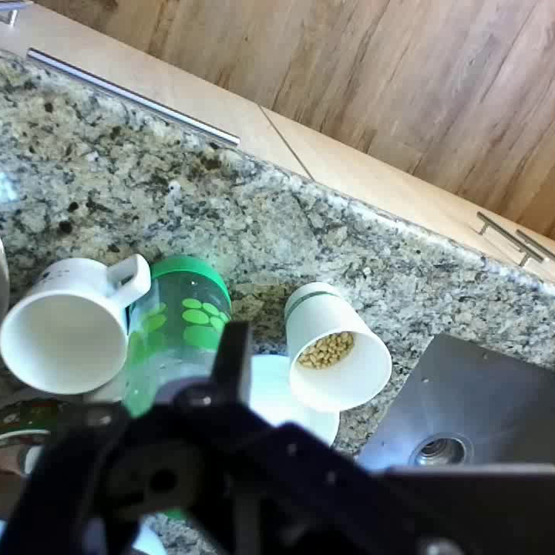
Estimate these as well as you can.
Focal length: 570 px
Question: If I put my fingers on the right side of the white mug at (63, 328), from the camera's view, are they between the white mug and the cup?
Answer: Yes

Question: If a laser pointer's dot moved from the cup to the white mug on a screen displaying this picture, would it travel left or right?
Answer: Left

